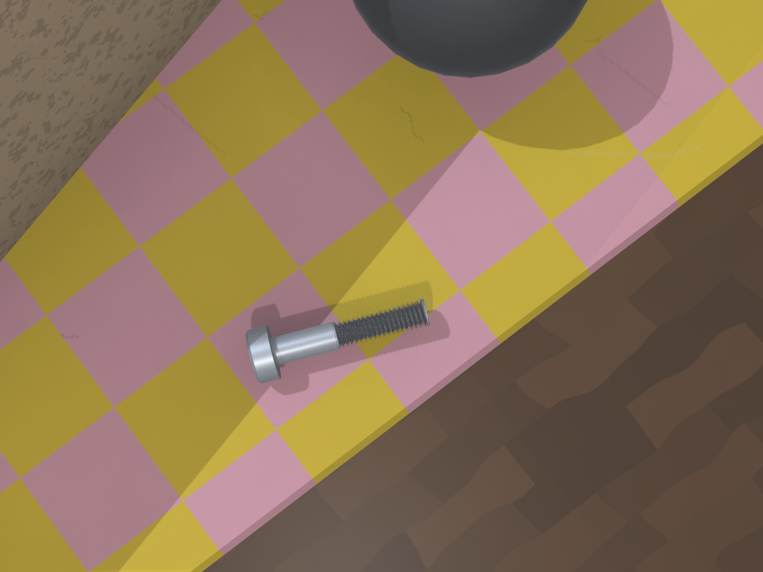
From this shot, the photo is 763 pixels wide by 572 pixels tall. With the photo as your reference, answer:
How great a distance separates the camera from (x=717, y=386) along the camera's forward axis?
95.2 centimetres

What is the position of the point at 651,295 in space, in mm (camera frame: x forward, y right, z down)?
(958, 227, 8)

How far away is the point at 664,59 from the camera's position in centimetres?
32.5

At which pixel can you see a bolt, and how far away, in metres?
(324, 338), 0.307 metres

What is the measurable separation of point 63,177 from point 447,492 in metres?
0.675

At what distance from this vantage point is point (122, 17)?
0.277 metres

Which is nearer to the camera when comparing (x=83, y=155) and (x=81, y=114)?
(x=81, y=114)

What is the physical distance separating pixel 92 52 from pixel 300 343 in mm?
92

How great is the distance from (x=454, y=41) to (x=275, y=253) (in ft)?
0.268

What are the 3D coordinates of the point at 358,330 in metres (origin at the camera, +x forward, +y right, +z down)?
(0.308, -0.006, 0.012)

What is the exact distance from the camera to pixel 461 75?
0.294 meters

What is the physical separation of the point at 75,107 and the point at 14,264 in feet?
0.182

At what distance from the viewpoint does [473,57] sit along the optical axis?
28.2 cm

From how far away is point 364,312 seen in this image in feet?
1.046

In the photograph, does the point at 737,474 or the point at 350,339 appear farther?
the point at 737,474

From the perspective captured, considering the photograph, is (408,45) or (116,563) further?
(116,563)

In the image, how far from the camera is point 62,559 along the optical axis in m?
0.313

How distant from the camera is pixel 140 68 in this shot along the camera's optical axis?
30.9 centimetres
